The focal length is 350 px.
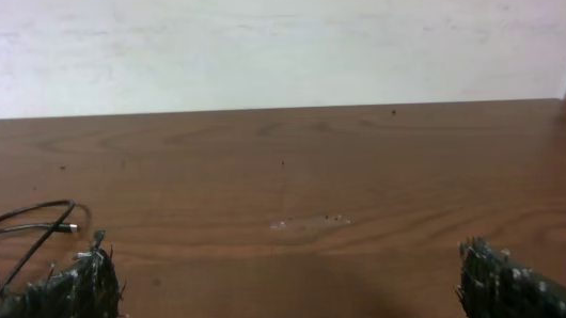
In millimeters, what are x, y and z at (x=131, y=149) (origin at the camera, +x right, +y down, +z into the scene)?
(-224, -13, 512)

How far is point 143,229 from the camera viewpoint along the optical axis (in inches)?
14.30

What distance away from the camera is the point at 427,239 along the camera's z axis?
330mm

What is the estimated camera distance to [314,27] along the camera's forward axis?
1.752 feet

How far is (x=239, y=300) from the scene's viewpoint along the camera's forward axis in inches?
11.18

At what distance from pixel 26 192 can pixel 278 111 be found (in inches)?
14.97

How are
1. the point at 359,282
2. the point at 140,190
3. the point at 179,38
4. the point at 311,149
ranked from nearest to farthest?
the point at 359,282 → the point at 140,190 → the point at 311,149 → the point at 179,38

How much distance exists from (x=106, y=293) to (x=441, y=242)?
1.011 ft

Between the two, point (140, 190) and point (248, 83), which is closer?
point (140, 190)

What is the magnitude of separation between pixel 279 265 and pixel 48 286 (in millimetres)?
252

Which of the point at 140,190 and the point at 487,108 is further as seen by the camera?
the point at 487,108

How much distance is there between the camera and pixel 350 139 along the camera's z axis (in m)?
0.51

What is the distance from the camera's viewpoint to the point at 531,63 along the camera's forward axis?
57.7cm

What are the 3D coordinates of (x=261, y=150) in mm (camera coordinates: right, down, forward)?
(-31, -11, 489)

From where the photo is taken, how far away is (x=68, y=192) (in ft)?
1.40

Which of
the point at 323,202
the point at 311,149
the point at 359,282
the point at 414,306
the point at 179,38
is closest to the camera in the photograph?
the point at 414,306

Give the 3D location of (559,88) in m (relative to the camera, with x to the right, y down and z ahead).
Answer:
(0.484, -0.124, 0.600)

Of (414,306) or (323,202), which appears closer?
(414,306)

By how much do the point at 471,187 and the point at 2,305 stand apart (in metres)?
0.42

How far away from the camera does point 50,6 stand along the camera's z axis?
1.661 feet

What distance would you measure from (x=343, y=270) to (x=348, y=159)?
0.615 ft

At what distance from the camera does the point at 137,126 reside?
1.907 feet

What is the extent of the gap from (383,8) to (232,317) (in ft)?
1.56
